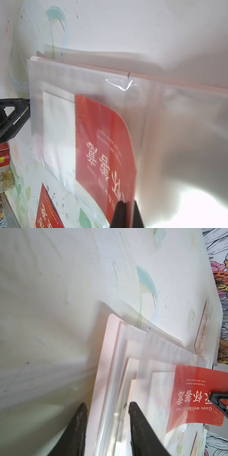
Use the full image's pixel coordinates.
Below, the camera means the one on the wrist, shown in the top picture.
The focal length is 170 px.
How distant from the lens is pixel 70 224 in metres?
0.269

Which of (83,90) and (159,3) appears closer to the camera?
(159,3)

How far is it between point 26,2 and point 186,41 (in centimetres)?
28.5

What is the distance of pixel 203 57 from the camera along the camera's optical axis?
98mm

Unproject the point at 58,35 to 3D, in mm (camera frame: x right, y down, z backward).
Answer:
(-71, -94, -220)

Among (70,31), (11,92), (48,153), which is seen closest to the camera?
(70,31)

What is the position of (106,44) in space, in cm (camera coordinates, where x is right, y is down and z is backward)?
(-0.7, -6.0, -15.7)

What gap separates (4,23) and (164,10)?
396mm

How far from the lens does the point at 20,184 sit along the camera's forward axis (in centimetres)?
46.6

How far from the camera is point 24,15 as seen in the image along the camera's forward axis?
0.955 ft

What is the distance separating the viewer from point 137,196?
5.68 inches

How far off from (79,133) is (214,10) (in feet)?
0.471

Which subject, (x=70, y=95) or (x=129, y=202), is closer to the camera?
(x=129, y=202)

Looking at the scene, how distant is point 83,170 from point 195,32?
0.492 ft

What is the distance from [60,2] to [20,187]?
1.459 feet

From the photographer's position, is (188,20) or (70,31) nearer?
(188,20)

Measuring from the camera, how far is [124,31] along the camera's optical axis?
139 mm

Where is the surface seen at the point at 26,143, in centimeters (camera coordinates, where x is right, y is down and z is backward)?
(-18.6, 5.9, -37.7)

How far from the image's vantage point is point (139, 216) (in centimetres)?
8.0

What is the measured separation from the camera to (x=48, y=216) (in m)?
0.327

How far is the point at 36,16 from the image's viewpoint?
260 millimetres

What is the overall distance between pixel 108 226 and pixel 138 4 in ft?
0.615

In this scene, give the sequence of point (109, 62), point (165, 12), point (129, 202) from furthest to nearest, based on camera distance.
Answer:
point (109, 62) → point (165, 12) → point (129, 202)
